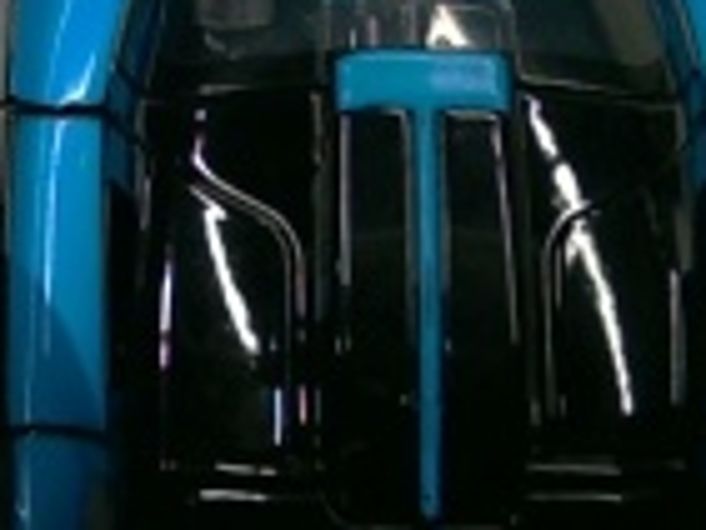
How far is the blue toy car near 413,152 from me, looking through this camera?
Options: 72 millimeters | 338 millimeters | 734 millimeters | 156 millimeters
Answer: 72 millimeters
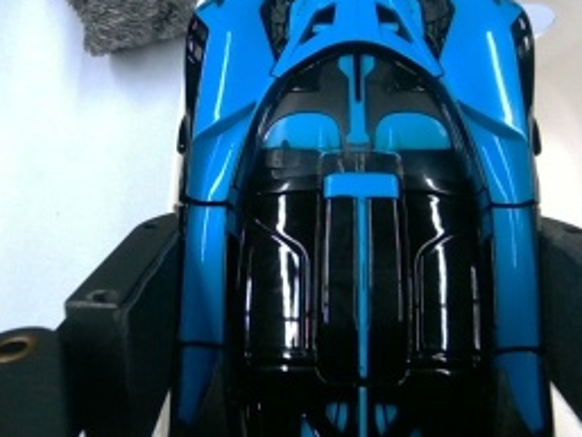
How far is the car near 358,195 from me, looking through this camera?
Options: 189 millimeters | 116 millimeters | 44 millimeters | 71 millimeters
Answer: 71 millimeters
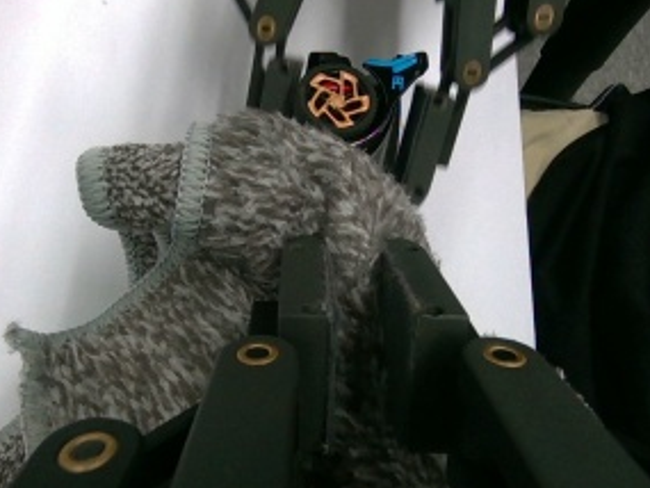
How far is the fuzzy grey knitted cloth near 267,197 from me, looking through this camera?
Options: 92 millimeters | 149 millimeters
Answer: 92 millimeters
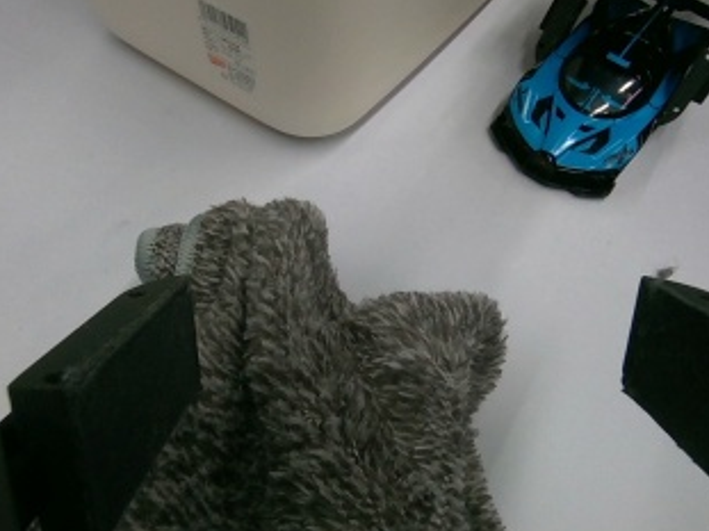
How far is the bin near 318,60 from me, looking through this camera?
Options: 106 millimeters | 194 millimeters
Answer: 194 millimeters
